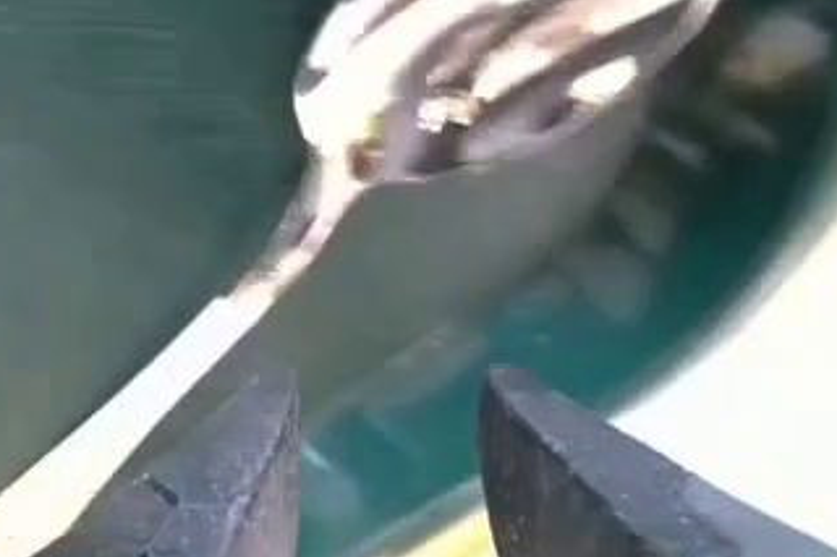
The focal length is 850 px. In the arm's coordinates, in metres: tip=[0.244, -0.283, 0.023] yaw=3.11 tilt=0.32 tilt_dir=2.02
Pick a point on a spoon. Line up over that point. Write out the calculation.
Spoon: pixel (485, 3)
Spot straight below the gripper: (366, 297)
Gap right in the picture ≈ 0.011 m
Gap up in the picture ≈ 0.046 m
Picture right, in the arm's axes = (cos(yaw), sin(yaw)) = (cos(3.11), sin(3.11)) = (-1.000, 0.032)
Picture up, in the arm's axes = (-sin(yaw), cos(yaw)) = (-0.032, -1.000)
Move = gap right × picture right + gap up × picture up = 0.011 × (-1.000, 0.032) + 0.046 × (-0.032, -1.000) = (-0.012, -0.046) m
New position = tip + move = (0.244, -0.283) + (-0.012, -0.046) = (0.232, -0.329) m
Length of the move = √((-0.012)² + (-0.046)²) = 0.048 m
Already lined up (within 0.02 m)? 0.048 ≥ 0.02, so no
